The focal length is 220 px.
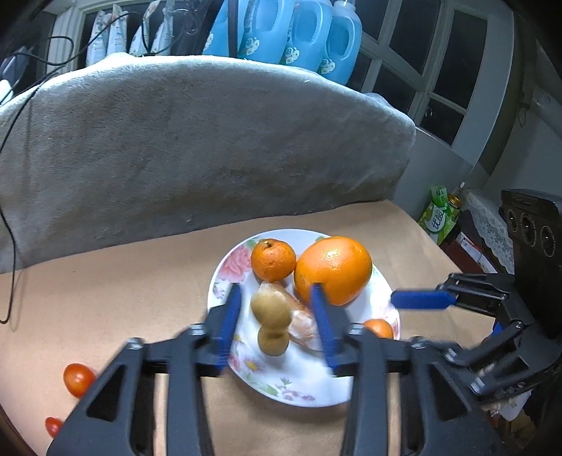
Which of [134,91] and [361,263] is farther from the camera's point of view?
[361,263]

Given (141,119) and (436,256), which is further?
(436,256)

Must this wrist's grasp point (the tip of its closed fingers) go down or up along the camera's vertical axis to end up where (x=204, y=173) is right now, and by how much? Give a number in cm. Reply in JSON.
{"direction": "up", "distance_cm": 9.3}

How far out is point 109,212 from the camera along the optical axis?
0.167m

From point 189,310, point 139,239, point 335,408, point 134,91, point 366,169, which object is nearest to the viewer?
point 134,91

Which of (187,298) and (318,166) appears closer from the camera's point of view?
(187,298)

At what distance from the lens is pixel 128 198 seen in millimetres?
171

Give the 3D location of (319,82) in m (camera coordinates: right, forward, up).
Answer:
(0.044, 0.183, 0.156)

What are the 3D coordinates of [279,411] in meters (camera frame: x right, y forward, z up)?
(0.002, 0.126, -0.139)

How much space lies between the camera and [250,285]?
0.196m

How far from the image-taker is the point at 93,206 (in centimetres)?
15.2

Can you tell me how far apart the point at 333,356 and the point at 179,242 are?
208 millimetres

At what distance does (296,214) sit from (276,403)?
247mm

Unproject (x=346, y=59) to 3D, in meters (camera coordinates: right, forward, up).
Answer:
(0.171, 0.379, 0.423)

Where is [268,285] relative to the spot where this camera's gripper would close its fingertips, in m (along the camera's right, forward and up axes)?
(-0.008, 0.061, -0.013)

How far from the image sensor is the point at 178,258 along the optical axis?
0.210 meters

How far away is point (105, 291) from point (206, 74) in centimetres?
21.6

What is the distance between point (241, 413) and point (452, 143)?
2034 mm

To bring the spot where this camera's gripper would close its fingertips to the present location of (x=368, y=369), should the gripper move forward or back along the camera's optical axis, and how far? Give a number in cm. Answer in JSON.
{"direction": "back", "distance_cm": 7.6}

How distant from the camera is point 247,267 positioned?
20.3 centimetres

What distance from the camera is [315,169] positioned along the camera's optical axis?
0.867ft

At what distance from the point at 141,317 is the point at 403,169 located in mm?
443

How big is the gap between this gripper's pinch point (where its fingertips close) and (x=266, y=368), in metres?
0.067

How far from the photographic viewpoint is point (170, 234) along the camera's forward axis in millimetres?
229

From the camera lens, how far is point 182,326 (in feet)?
0.528

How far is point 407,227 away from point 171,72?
0.414 m

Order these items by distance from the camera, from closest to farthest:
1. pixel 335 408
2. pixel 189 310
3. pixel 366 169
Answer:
pixel 335 408, pixel 189 310, pixel 366 169
